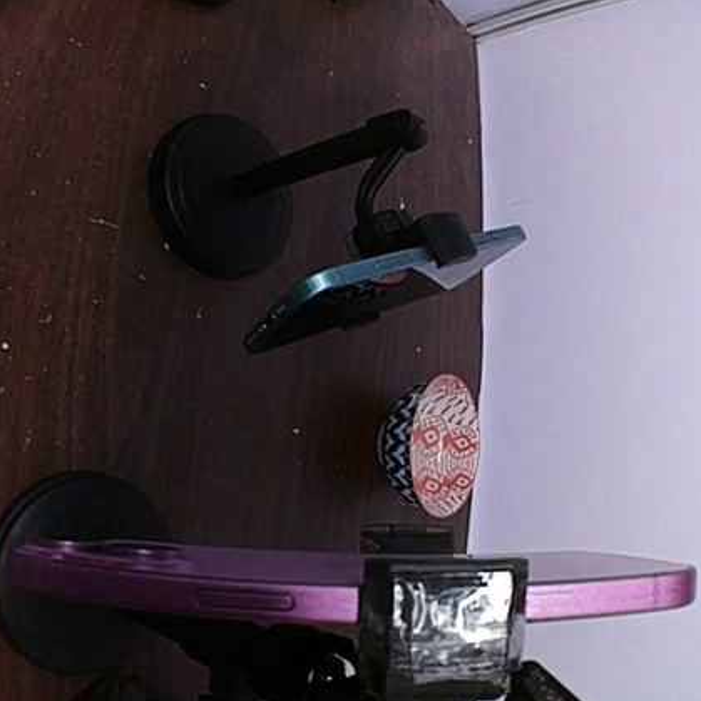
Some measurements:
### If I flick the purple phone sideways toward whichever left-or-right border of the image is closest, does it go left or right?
Left

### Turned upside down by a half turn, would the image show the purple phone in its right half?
Yes

